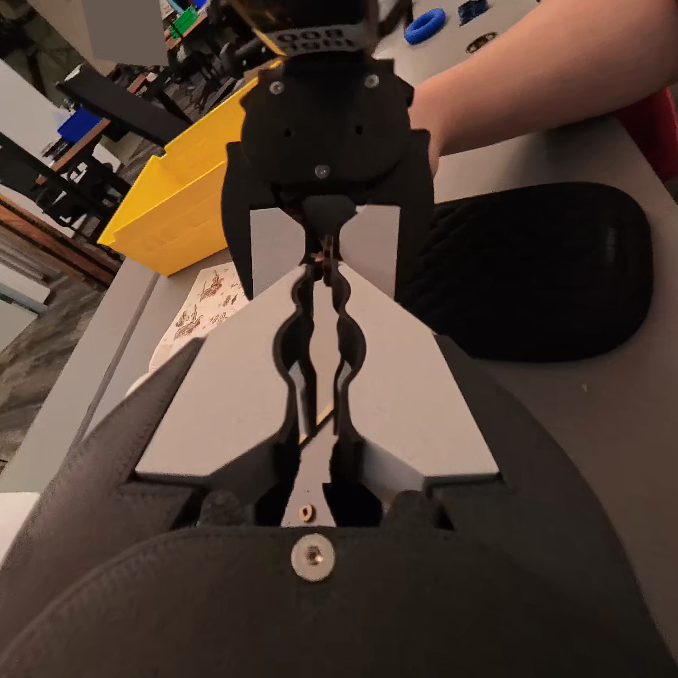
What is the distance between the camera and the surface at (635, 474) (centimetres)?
Maybe 17.2 centimetres.
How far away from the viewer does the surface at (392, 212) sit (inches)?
It's 6.0 inches away.
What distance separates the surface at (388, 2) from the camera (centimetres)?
65.2 centimetres or so.
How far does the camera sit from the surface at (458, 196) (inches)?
The surface at (458, 196) sits about 12.1 inches away.
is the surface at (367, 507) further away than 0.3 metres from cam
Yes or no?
No.
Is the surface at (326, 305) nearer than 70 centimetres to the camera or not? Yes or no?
Yes.
